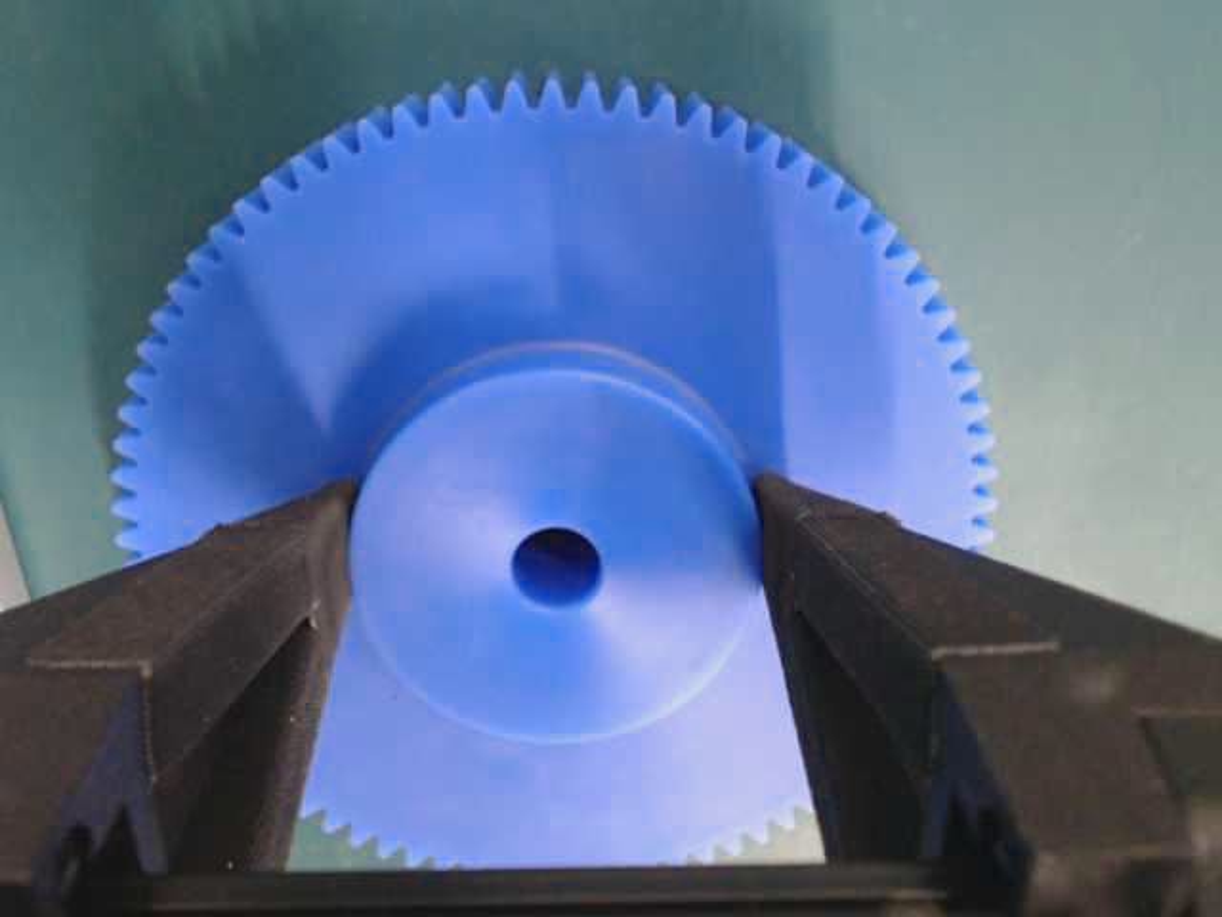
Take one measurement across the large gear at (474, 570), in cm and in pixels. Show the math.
Physical size: about 12.1 cm
Endpoints: (313, 814), (765, 131)
Size in the image = sqrt((765 - 313)^2 + (814 - 131)^2) = 819 px
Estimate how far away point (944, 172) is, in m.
0.170
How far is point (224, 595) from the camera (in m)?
0.118
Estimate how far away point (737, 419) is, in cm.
16.8
